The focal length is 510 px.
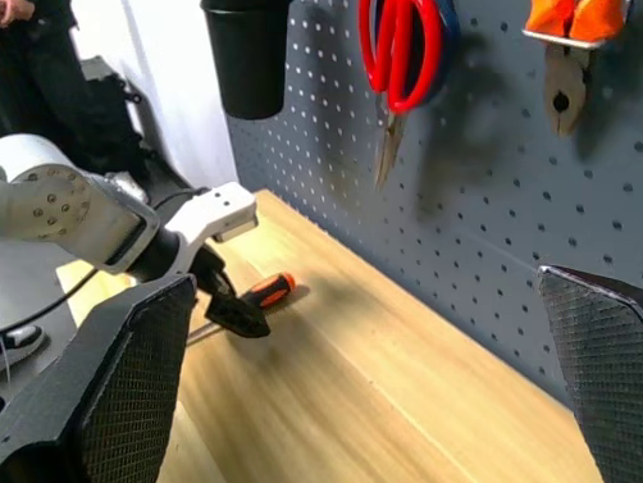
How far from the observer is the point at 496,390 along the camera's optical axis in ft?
1.322

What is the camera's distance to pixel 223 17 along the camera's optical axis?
41.7 centimetres

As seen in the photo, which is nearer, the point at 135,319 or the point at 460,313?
the point at 135,319

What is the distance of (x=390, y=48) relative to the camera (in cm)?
33.7

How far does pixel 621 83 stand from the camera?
0.854 ft

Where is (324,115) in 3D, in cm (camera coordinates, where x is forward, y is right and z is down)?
(53.5, 0.4, -13.3)

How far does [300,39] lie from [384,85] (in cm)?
19.4

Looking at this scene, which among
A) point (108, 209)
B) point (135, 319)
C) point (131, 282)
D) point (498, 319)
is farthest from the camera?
point (131, 282)

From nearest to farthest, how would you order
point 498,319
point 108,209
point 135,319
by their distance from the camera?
point 135,319 → point 108,209 → point 498,319

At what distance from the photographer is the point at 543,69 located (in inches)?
11.65

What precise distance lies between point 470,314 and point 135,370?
0.423 m

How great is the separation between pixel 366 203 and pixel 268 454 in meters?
0.274

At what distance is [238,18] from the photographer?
1.359 feet

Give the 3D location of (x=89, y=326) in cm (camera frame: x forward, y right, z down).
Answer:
(7.3, -3.4, 1.2)

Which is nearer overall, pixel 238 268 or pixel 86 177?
pixel 86 177

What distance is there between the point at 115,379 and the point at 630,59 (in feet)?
0.928

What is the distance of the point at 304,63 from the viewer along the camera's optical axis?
52.5 centimetres

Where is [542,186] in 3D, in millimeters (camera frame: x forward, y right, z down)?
(328, 145, -36)

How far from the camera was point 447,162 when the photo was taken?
39.9cm

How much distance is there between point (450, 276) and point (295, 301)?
6.26 inches

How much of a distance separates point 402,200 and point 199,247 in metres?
0.192

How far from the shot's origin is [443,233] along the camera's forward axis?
1.461ft

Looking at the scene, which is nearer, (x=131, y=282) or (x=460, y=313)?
(x=460, y=313)
